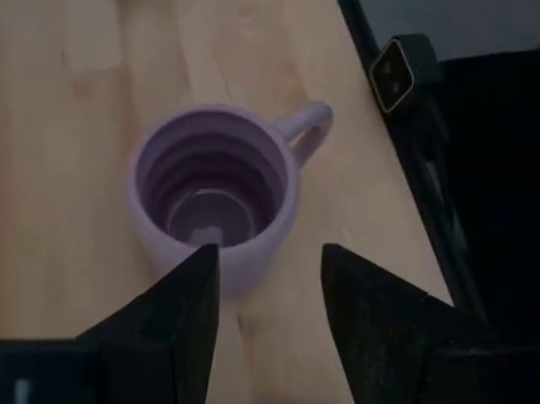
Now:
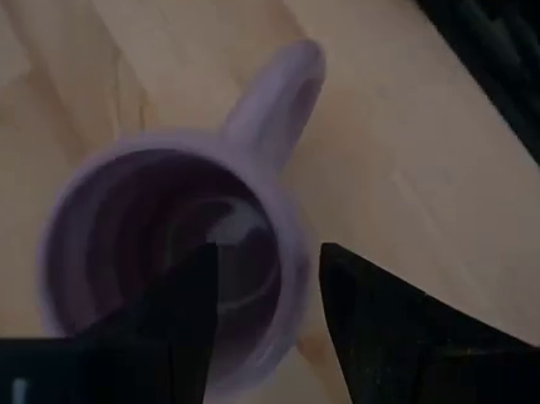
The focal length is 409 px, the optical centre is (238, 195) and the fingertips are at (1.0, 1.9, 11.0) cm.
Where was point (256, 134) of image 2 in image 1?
[292, 134]
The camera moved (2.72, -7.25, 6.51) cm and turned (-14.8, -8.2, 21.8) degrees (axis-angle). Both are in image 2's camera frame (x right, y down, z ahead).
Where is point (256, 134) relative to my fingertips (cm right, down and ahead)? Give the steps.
Match in image 1: (292, 134)
Lens distortion: small
With the camera's turn undone = (292, 134) rotated by (14.8, 8.2, -21.8) degrees = (308, -12)
Parallax in y = -12 - 134 = -146 px
Pixels from centre = -12 - 195 = -207 px
Depth = (focal length * move down - pixels from centre * move ahead) / parallax = (409 * (-7.25) - (-207) * 6.51) / (-146) = (-2965.25 - (-1347.57)) / (-146) = -1617.68 / (-146) = 11.1 cm
Right of the camera = (x - centre x) * depth / focal length = (256 - 238) * 11.1 / 409 = 0.5 cm
Down from the camera = (y - centre y) * depth / focal length = (134 - 195) * 11.1 / 409 = -1.7 cm
From the fingertips = (right, down, depth) - fingertips = (0.5, -1.7, 11.1) - (1.0, 1.9, 11.0) = (-0.5, -3.6, 0.1) cm
Between the fingers? no
